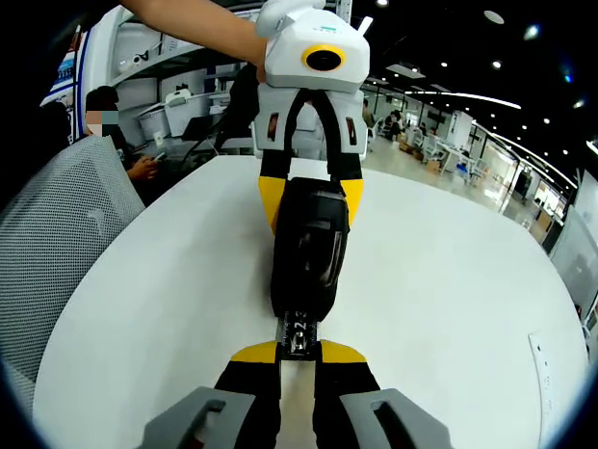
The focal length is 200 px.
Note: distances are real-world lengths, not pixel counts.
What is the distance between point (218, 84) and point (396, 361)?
2.990 metres

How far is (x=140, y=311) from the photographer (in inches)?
4.94

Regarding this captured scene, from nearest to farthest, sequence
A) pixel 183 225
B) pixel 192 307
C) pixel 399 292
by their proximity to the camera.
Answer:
1. pixel 192 307
2. pixel 399 292
3. pixel 183 225

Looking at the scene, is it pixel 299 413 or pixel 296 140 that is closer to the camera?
pixel 299 413

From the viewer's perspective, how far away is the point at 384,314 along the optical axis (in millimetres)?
154

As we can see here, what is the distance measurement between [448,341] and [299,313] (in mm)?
143

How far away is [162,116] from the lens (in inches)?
40.77

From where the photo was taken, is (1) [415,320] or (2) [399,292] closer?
(1) [415,320]

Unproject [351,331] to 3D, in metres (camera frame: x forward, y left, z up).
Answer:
(0.139, -0.042, -0.083)

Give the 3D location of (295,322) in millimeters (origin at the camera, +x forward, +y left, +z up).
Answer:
(125, 3, -65)

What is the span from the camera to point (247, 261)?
0.636ft

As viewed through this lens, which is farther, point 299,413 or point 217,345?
point 217,345

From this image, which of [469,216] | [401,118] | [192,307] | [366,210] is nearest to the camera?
[192,307]

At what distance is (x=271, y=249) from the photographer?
213mm

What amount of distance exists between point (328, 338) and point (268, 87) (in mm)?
199

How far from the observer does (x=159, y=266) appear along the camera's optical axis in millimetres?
172

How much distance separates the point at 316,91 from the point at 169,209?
0.254 m

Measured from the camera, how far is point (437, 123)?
446.0cm

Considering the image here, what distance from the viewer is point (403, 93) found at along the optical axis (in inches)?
175.87

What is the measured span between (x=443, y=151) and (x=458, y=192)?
4.022ft

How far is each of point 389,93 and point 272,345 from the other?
6.559 m

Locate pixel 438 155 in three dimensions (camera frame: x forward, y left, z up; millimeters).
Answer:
(3584, -3081, 1605)

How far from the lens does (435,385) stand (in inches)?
3.67
